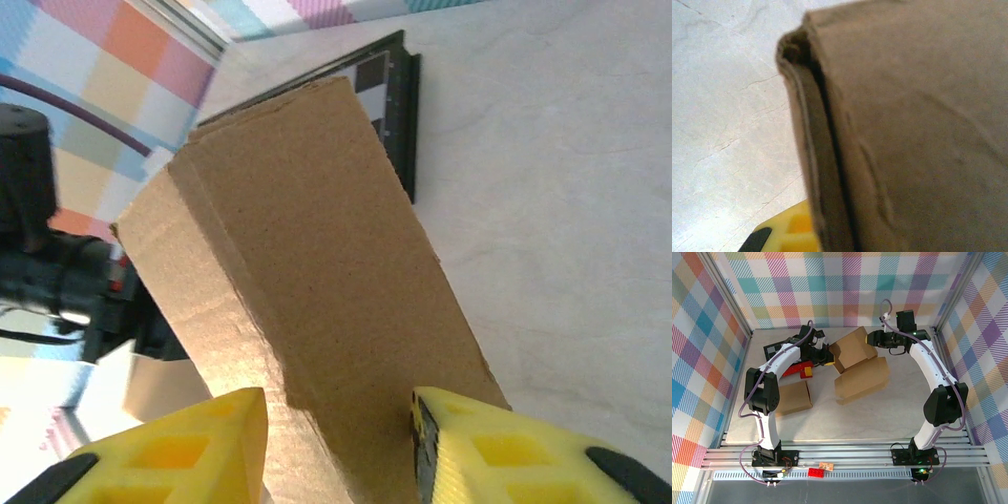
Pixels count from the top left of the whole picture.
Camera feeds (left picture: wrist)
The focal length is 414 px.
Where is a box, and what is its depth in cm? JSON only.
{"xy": [304, 273], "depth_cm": 8.9}
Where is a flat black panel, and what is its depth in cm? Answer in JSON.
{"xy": [399, 104], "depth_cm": 40.3}
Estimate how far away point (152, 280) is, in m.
0.122
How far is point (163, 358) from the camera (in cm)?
25.6
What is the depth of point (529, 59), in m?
0.373
